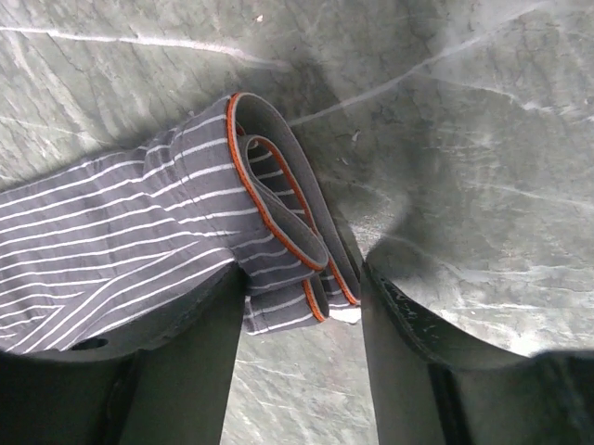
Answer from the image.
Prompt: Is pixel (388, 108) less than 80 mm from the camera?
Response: nope

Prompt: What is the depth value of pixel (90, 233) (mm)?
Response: 185

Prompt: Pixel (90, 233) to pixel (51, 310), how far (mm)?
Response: 66

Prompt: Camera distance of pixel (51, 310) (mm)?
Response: 219

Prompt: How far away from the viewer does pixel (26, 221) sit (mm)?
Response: 206

